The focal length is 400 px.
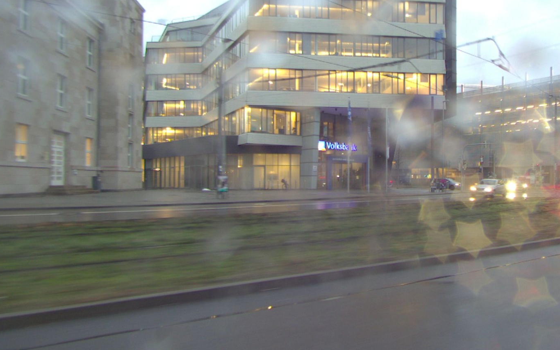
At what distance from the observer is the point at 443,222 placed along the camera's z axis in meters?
11.5

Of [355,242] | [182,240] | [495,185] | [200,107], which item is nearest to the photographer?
[355,242]

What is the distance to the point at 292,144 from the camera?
4362 cm

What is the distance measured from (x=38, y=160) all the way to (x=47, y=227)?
1600 centimetres

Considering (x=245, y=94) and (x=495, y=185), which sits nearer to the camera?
(x=495, y=185)

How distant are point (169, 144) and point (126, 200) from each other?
32648 millimetres

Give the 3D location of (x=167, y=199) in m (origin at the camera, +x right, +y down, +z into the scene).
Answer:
(-5.35, 1.12, 19.84)

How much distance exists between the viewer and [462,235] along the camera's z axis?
8771mm

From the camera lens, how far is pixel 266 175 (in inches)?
1724

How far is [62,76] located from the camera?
27.7m

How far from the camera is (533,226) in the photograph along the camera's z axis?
10202mm

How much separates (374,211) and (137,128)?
26.9 metres

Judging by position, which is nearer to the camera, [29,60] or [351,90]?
[29,60]

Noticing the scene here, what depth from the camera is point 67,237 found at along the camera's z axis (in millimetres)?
8677

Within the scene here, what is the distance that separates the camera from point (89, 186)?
28203 millimetres

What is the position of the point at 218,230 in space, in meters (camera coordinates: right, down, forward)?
(-1.49, 1.31, 10.15)

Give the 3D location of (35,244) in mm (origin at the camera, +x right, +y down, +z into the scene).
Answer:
(-4583, 1262, 8037)

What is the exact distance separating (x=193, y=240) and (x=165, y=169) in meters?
35.6

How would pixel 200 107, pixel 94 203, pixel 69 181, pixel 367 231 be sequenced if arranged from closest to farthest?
pixel 367 231
pixel 94 203
pixel 69 181
pixel 200 107

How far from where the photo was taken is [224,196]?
21.5m

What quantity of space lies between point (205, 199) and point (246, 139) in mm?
21116

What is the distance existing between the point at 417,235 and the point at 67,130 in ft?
85.5

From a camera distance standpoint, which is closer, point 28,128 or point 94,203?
point 94,203
